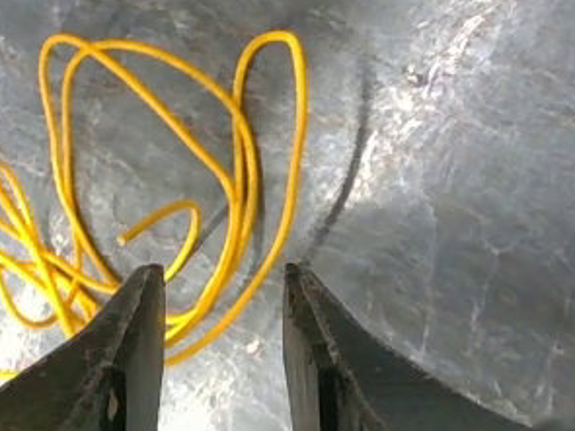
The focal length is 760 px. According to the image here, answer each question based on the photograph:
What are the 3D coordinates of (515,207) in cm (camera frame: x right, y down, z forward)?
(4.2, -0.2, 14.6)

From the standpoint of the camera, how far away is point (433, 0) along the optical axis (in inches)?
5.79

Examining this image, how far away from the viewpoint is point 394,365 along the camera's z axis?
98mm

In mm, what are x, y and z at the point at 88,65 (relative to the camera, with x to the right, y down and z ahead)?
(-52, -39, 196)

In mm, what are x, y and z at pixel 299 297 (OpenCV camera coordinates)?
(2, 15, 138)

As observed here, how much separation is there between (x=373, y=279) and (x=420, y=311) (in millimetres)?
12

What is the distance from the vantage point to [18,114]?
212 millimetres

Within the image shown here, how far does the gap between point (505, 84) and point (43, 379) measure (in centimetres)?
9.7

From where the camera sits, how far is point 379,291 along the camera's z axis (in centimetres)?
16.3

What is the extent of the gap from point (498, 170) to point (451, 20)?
0.030 meters

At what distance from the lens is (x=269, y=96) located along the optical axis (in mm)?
169

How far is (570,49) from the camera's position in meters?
0.136

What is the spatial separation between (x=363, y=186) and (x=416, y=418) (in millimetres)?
85

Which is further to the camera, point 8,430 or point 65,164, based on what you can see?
point 65,164

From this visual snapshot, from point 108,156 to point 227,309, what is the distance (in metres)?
0.051

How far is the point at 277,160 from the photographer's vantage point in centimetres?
17.1

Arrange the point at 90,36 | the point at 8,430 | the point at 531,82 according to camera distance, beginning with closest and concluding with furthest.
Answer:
the point at 8,430, the point at 531,82, the point at 90,36

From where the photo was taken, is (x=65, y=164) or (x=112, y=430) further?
(x=65, y=164)

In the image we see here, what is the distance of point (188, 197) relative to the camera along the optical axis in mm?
185

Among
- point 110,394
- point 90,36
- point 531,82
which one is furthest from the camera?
point 90,36

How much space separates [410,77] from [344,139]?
0.063 ft

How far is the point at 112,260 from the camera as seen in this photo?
0.663 ft
